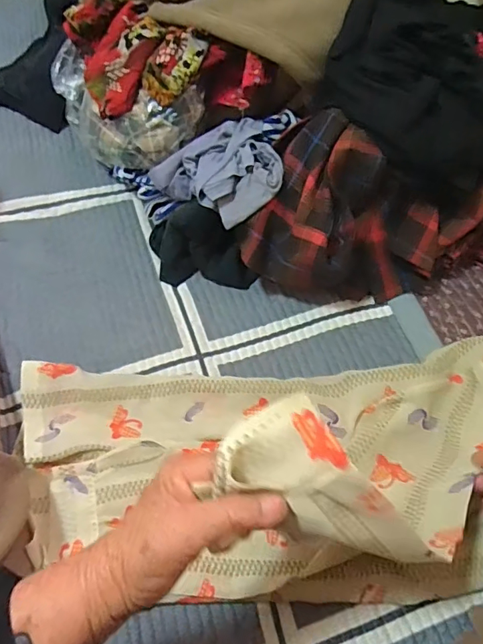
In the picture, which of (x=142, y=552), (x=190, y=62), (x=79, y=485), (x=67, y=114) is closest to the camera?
(x=142, y=552)

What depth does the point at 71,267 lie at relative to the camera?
68.9 cm

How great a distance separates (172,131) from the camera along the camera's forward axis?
2.136 ft

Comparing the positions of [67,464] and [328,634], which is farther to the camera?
[67,464]

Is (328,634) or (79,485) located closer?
(328,634)

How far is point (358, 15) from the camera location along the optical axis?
59.9 centimetres

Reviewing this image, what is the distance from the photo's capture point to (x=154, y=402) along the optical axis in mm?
571

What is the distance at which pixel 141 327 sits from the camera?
636mm

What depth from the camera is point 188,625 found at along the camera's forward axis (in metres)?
0.464

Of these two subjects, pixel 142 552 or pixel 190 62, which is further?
pixel 190 62

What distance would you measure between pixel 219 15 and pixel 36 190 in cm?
37.9

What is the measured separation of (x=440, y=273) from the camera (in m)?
0.660

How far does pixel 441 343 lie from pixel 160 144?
450 mm

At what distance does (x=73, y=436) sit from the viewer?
550mm

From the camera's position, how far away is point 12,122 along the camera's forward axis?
32.89 inches

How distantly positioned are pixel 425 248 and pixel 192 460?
442mm

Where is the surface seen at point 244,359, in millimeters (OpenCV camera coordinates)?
(4, 47, 613)

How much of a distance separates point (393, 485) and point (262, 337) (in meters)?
0.238

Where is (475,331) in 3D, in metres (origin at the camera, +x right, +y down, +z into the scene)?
(0.294, 0.011, 0.612)

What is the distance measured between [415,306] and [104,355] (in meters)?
0.407

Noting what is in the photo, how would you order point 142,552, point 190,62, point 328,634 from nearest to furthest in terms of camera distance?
point 142,552, point 328,634, point 190,62

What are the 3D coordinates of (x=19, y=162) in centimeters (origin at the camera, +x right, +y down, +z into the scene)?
(-36.2, -26.0, 79.5)

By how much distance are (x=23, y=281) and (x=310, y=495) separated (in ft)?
1.755
